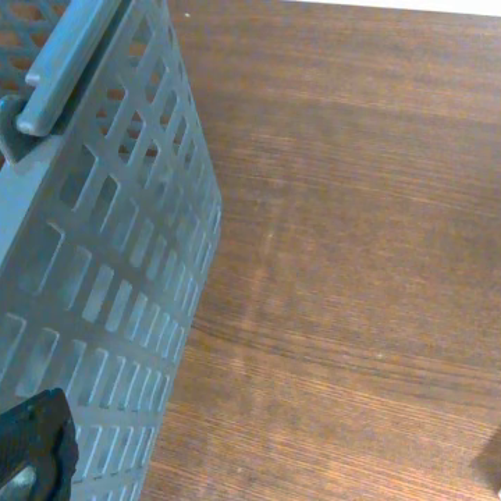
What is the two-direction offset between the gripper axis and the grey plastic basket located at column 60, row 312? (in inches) 3.9 inches left and 1.3 inches down.
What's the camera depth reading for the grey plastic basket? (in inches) 7.4 inches.
